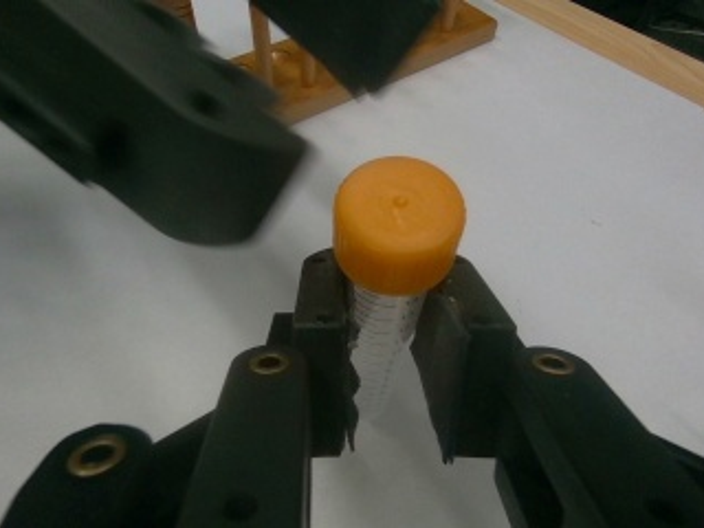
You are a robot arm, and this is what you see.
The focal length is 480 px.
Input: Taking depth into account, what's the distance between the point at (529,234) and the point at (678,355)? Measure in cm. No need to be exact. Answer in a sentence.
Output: The distance of the point at (529,234) from the point at (678,355) is about 9 cm.
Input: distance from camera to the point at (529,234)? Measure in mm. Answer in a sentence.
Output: The range from the camera to the point at (529,234) is 257 mm.
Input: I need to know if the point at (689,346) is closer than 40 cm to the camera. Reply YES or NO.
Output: YES
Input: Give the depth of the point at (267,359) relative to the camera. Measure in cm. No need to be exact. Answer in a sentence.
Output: The depth of the point at (267,359) is 7 cm.
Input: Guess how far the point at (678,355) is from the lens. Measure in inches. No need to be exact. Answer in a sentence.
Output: Relative to the camera, the point at (678,355) sits at a depth of 9 in.
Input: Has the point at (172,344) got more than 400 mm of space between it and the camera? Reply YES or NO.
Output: NO
